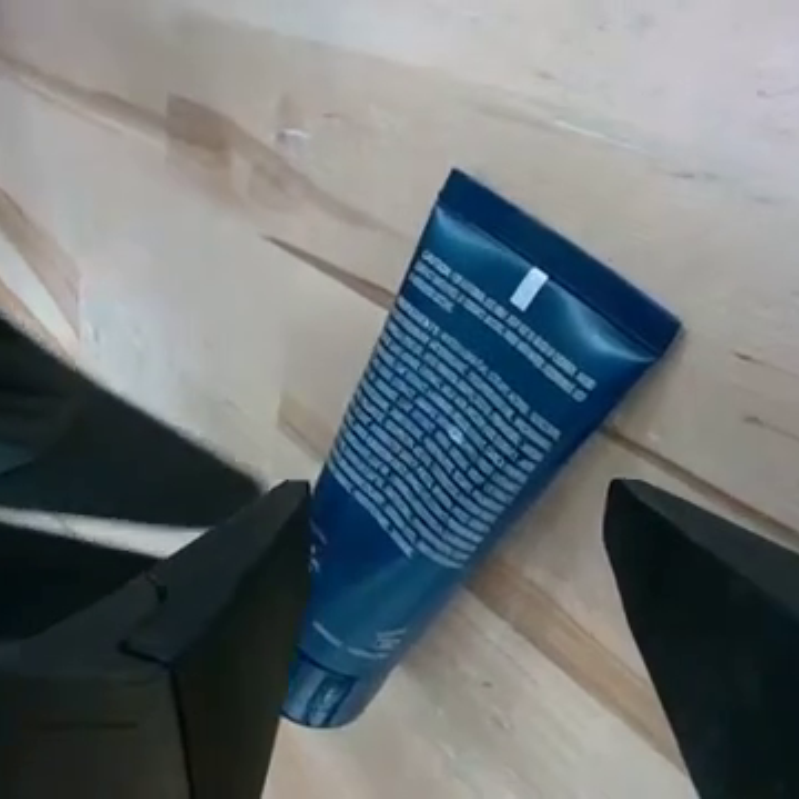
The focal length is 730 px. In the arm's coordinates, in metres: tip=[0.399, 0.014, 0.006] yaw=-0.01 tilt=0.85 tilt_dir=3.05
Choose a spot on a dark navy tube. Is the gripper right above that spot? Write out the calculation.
Dark navy tube: pixel (524, 336)
Where the gripper would land: (502, 507)
Gap right in the picture ~ 0.001 m
Gap up in the picture ~ 0.027 m
Picture right, in the arm's axes = (cos(yaw), sin(yaw)) = (cos(-0.01), sin(-0.01)) = (1.000, -0.010)
Picture up, in the arm's axes = (-sin(yaw), cos(yaw)) = (0.010, 1.000)
Move = gap right * picture right + gap up * picture up = 0.001 * (1.000, -0.010) + 0.027 * (0.010, 1.000) = (0.001, 0.027) m
New position = tip + move = (0.399, 0.014) + (0.001, 0.027) = (0.400, 0.041) m
Length of the move = sqrt(0.001**2 + 0.027**2) = 0.027 m
Lined up (within 0.02 m)? 0.027 >= 0.02, so no
